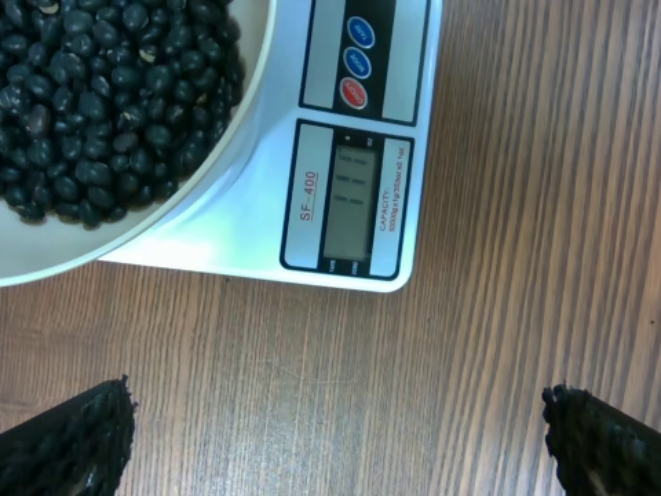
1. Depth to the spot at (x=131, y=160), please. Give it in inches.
Approx. 6.8 inches
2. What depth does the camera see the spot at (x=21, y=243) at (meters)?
Approx. 0.164 meters
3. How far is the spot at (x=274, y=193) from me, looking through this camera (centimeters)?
Approx. 20.1 centimeters
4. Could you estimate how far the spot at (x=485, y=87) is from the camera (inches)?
Approx. 8.8 inches
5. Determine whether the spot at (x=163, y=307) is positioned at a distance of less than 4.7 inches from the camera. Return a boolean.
False
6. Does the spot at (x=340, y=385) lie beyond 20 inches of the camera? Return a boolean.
False
